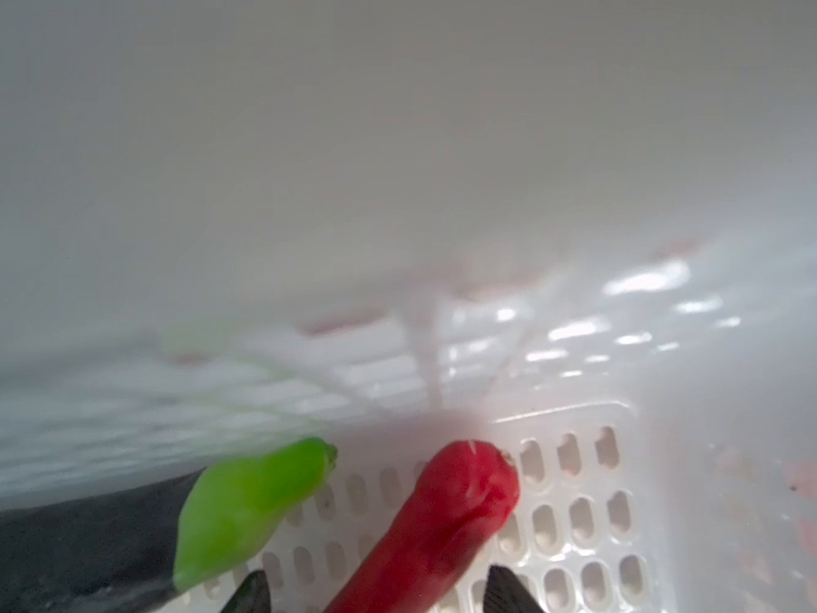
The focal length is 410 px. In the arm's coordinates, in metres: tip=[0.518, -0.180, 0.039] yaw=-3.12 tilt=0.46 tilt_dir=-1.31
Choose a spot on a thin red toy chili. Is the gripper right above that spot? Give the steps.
Thin red toy chili: pixel (459, 507)
Where the gripper would land: (373, 580)
Error right in the picture ≈ 0.019 m
Error up in the picture ≈ 0.017 m
Picture right, in the arm's axes = (cos(yaw), sin(yaw)) = (cos(-3.12), sin(-3.12)) = (-1.000, -0.022)
Picture up, in the arm's axes = (-sin(yaw), cos(yaw)) = (0.022, -1.000)
Move = error right × picture right + error up × picture up = 0.019 × (-1.000, -0.022) + 0.017 × (0.022, -1.000) = (-0.019, -0.017) m
Goal = tip + move = (0.518, -0.180) + (-0.019, -0.017) = (0.499, -0.197) m
Length of the move = √((-0.019)² + (-0.017)²) = 0.025 m
Lined up (within 0.02 m)? 0.025 ≥ 0.02, so no
